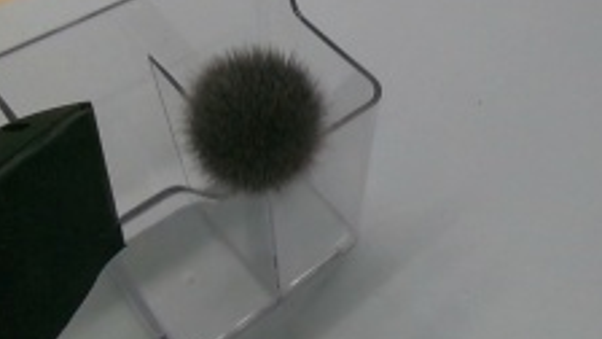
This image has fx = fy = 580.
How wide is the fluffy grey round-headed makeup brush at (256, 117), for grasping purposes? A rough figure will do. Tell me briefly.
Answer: 0.02 meters
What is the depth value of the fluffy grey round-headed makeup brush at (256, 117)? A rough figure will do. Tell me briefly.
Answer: That's 0.10 meters.
